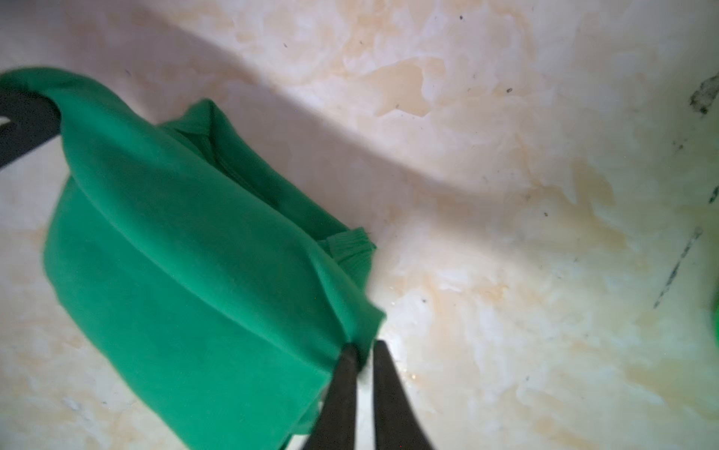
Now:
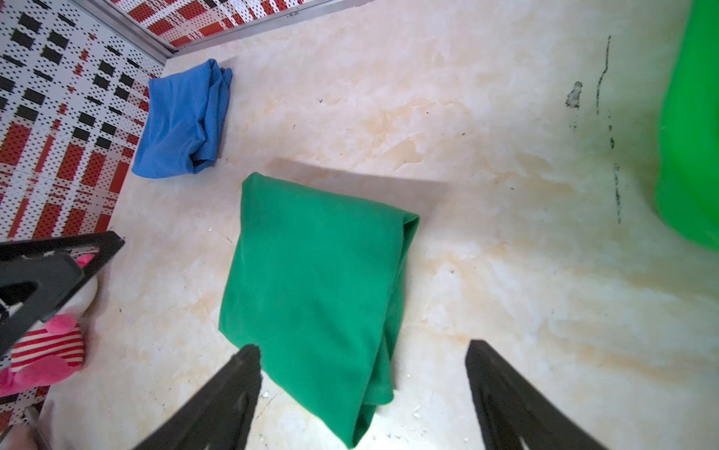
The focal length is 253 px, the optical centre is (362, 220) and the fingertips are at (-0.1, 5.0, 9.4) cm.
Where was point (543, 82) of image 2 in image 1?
[677, 39]
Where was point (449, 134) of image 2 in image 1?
[486, 81]
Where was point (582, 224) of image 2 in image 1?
[612, 293]
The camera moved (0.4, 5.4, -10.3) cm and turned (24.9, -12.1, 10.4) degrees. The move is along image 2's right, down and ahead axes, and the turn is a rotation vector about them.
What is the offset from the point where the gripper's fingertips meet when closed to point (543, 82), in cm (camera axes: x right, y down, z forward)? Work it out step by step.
Same point in image 1: (677, 39)
Lens distortion: small
Without the rotation = (677, 39) rotated by (-24.9, 12.1, -10.4) degrees = (705, 89)
Shift in x = 705 - 543 = 162 px
Pixels from centre = 705 - 362 = 343 px
Depth = (focal length * move right - pixels from centre * move ahead) / shift = (253 * 0.4 - 343 * (-10.3)) / 162 = (101.2 - (-3532.9)) / 162 = 3634.1 / 162 = 22.4 cm
Right of the camera ~ 16.1 cm
Down from the camera ~ -11.4 cm
Offset = (right, down, depth) - fingertips = (16.1, -11.4, 22.4) - (-0.1, 5.0, 9.4) = (16.2, -16.4, 13.0) cm
Would closing now pinch that exact spot? no
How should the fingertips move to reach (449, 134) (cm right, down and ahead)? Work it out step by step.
Same point in image 1: (486, 81)
Lens distortion: small
Without the rotation = (486, 81) rotated by (-24.9, 12.1, -10.4) degrees = (517, 172)
Shift in x = 517 - 449 = 68 px
Pixels from centre = 517 - 362 = 155 px
Depth = (focal length * move right - pixels from centre * move ahead) / shift = (253 * 0.4 - 155 * (-10.3)) / 68 = (101.2 - (-1596.5)) / 68 = 1697.7 / 68 = 25.0 cm
Right of the camera ~ 8.6 cm
Down from the camera ~ -7.9 cm
Offset = (right, down, depth) - fingertips = (8.6, -7.9, 25.0) - (-0.1, 5.0, 9.4) = (8.7, -12.9, 15.6) cm
Would closing now pinch that exact spot? no
